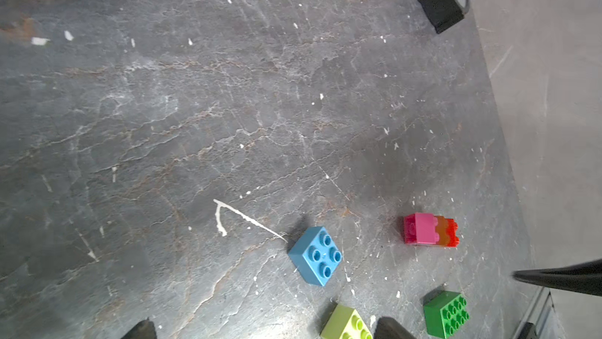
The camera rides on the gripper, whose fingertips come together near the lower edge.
the longer green brick near (445, 311) from gripper fingertips = 29.5cm
the yellow-green brick near (346, 335) left-right offset relative to the gripper = 6.4cm right
the yellow-green brick near (346, 335) observed depth = 19.7cm
